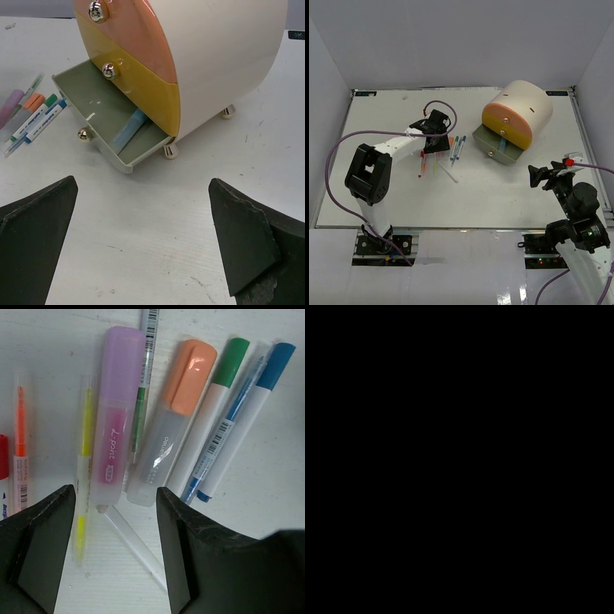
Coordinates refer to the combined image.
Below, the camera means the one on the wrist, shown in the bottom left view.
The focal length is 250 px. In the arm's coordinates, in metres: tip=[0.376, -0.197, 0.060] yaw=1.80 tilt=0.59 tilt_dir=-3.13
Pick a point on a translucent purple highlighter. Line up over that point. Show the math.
Translucent purple highlighter: at (113, 404)
Where the gripper would land: (110, 475)
Offset right in the picture ≈ 0.003 m
Offset up in the picture ≈ 0.049 m
Picture right, in the arm's axes = (cos(yaw), sin(yaw)) = (cos(1.80), sin(1.80)) = (-0.227, 0.974)
Picture up, in the arm's axes = (-sin(yaw), cos(yaw)) = (-0.974, -0.227)
Move = offset right × picture right + offset up × picture up = 0.003 × (-0.227, 0.974) + 0.049 × (-0.974, -0.227) = (-0.048, -0.008) m
Target = tip + move = (0.376, -0.197) + (-0.048, -0.008) = (0.328, -0.205) m
Distance to move = √((-0.048)² + (-0.008)²) = 0.049 m
Lined up already (within 0.02 m)? 0.049 ≥ 0.02, so no
